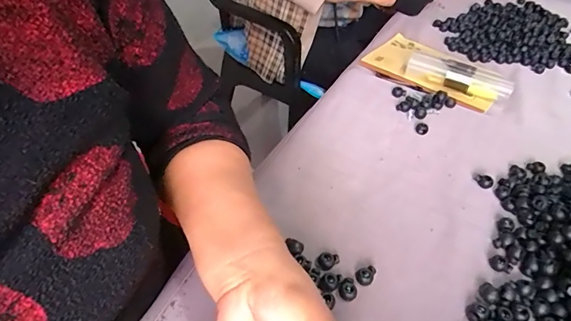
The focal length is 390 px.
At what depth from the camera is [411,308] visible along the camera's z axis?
13.75 inches

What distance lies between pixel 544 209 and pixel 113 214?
1.355 ft

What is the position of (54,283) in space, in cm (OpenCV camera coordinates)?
(-12.2, 6.5, 20.8)

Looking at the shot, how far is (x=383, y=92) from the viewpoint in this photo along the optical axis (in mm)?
586

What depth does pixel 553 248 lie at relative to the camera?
0.389 metres

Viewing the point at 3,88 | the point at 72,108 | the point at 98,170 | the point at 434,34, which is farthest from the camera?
the point at 434,34

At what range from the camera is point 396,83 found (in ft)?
1.966

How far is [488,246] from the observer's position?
40.6 cm

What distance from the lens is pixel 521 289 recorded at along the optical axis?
362 millimetres

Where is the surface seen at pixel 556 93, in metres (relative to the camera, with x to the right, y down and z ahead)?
(0.465, -0.115, 0.679)

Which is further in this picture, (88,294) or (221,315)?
(221,315)

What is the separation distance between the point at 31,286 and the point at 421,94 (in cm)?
52.7

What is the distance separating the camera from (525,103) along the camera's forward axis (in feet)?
2.091

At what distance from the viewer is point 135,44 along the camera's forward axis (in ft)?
0.804

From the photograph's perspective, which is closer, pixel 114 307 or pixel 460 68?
pixel 114 307

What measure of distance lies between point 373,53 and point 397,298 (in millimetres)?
460

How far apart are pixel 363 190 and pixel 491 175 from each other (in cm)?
16.1

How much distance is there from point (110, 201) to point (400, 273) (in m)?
0.266

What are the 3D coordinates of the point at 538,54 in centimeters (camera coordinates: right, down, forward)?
(47.0, -19.7, 73.5)

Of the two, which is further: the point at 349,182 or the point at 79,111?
the point at 349,182

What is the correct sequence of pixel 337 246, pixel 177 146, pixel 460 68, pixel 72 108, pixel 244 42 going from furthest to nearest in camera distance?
1. pixel 244 42
2. pixel 460 68
3. pixel 337 246
4. pixel 177 146
5. pixel 72 108

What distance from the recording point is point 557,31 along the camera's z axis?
82.0 cm

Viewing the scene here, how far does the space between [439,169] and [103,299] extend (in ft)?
1.282
